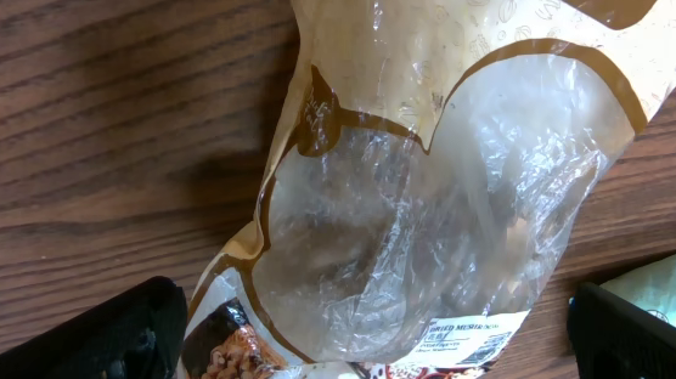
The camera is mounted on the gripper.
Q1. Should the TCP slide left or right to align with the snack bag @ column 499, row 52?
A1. Right, I think.

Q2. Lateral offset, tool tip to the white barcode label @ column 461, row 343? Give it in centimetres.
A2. My estimate is 3.3 centimetres to the right.

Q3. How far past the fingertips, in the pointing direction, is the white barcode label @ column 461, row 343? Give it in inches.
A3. Looks like 1.0 inches.

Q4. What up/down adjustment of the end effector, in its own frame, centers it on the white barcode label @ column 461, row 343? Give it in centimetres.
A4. It's 4.8 centimetres down.

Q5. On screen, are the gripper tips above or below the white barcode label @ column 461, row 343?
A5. In the photo, the gripper tips are above the white barcode label @ column 461, row 343.

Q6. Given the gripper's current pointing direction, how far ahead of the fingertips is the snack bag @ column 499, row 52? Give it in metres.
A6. 0.037 metres.

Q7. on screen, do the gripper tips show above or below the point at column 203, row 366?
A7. The gripper tips appear above the point at column 203, row 366 in the picture.

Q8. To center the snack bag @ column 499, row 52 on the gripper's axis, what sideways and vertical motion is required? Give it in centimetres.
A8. Move the gripper 3.5 centimetres to the right and 5.2 centimetres up.

